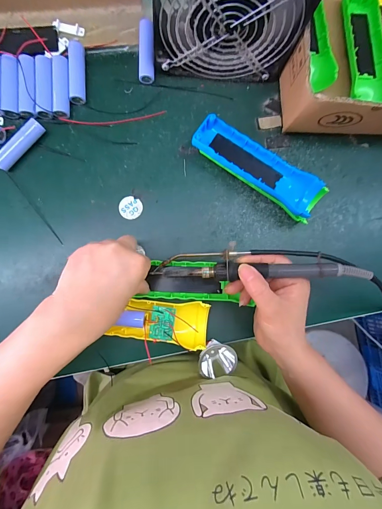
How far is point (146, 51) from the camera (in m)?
0.318
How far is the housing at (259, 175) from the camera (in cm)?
32.8
